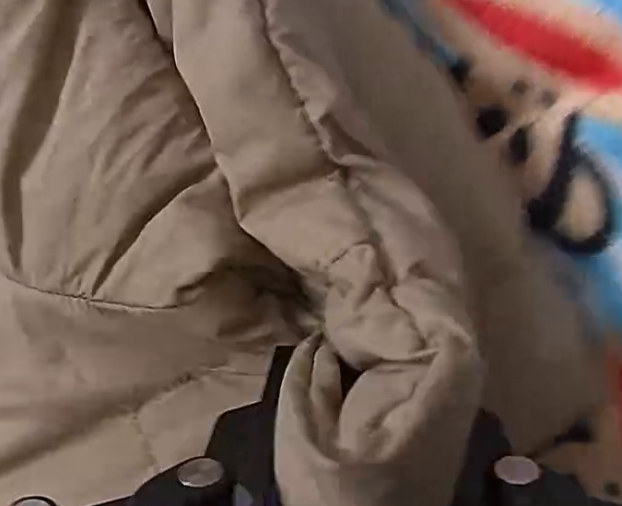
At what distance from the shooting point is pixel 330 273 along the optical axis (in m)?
0.106

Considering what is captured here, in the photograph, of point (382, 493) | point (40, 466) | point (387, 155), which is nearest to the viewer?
point (382, 493)

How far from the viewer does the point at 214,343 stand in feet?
0.440

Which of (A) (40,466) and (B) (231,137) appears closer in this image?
(B) (231,137)

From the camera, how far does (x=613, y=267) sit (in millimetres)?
114

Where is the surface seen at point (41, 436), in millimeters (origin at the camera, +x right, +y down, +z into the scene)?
(-75, 51, 139)

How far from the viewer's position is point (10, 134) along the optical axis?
0.142 metres

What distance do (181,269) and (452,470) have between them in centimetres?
7.6

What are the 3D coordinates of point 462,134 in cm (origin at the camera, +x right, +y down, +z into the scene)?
(3.7, -2.9, 13.2)

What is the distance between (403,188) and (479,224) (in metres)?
0.028

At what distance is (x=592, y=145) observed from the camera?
0.117 meters

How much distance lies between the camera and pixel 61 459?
0.451 feet

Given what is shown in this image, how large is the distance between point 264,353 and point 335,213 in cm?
4.2

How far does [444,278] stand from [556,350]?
0.137 ft

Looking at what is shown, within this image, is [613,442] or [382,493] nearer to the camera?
[382,493]

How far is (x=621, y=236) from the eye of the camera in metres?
0.113

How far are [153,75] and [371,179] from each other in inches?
2.60

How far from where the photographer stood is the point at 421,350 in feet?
0.300

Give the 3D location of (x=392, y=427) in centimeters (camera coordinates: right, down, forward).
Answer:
(1.2, 2.6, 8.1)

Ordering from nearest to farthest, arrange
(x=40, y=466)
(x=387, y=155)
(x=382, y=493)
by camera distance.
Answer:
(x=382, y=493)
(x=387, y=155)
(x=40, y=466)

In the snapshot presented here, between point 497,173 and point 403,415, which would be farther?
point 497,173

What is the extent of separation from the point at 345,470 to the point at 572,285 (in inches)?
2.98

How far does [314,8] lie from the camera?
12.9cm
